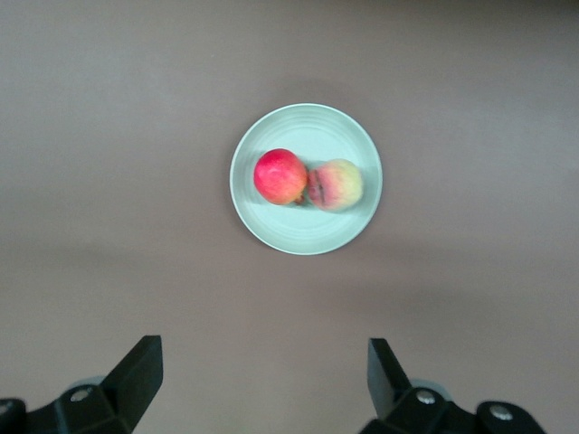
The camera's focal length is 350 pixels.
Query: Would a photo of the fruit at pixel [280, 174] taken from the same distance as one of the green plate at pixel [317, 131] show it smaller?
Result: yes
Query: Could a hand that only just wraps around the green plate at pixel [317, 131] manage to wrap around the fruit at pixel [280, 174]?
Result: yes
